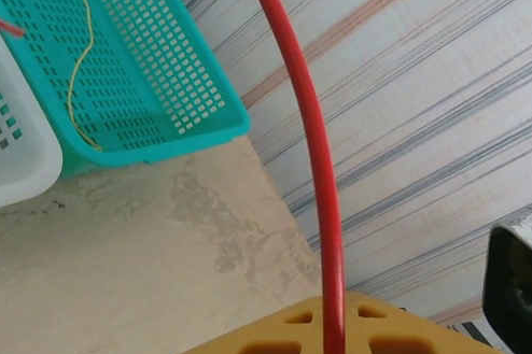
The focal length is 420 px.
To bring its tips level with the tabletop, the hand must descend 12.9 inches.
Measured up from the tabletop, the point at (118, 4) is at 1.2 inches.
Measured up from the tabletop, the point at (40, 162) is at 4.0 inches.
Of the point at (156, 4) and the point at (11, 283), the point at (156, 4) is higher.
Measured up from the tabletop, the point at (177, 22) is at 3.5 inches.
